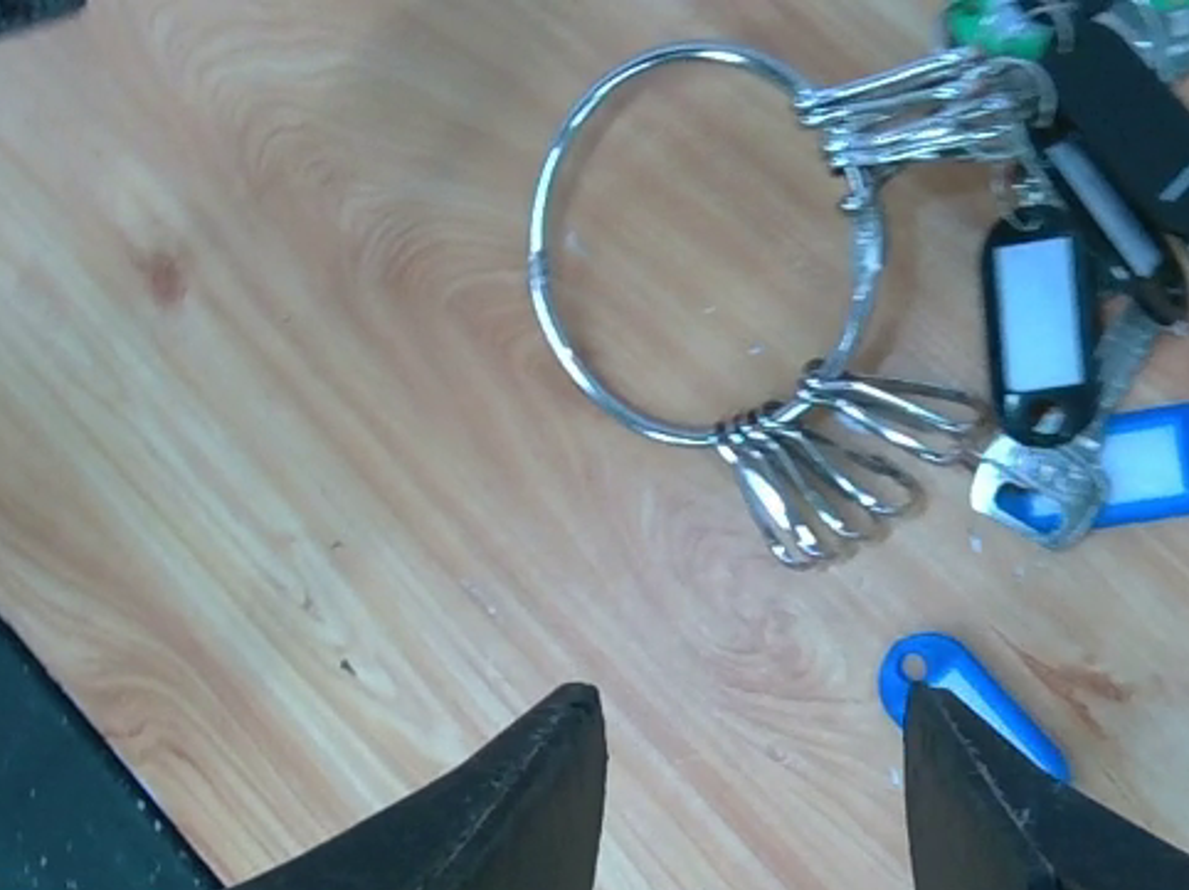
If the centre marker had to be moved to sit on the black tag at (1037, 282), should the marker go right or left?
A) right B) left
A
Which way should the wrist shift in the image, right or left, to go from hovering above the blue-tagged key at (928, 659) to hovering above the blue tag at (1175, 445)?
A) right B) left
A
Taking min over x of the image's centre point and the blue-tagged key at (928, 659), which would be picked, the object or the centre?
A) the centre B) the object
A
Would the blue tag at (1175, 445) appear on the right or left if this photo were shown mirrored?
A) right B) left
B
